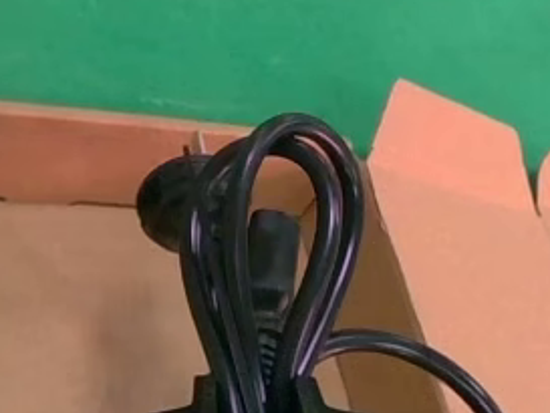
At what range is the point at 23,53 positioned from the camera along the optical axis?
0.37 m

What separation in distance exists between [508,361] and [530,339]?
33 mm

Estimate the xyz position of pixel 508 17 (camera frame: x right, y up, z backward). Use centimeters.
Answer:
(17.6, 14.4, -60.4)

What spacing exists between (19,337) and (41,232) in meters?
0.05

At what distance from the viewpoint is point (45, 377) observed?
0.30m

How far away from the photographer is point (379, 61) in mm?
500

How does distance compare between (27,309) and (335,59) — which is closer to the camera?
(27,309)

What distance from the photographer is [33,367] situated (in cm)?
29.9

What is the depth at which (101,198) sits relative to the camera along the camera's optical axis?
0.34 meters

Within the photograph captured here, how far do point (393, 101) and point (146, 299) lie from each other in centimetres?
15.4

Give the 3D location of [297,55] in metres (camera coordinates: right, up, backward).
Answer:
(0.013, 0.090, -0.465)

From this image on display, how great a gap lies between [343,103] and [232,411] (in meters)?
0.34

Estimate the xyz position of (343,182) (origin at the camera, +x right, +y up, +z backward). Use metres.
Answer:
(0.015, 0.005, -0.174)

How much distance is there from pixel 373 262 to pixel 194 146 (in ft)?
0.31

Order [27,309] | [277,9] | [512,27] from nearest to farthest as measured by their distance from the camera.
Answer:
[27,309]
[277,9]
[512,27]

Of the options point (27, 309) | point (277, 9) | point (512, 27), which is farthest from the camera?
point (512, 27)

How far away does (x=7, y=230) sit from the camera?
0.32 metres

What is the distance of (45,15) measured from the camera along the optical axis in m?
0.39

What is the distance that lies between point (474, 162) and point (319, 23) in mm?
130

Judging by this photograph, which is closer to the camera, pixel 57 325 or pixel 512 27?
pixel 57 325

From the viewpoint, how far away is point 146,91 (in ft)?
1.29

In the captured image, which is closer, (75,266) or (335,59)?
(75,266)

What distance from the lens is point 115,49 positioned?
39.8 centimetres
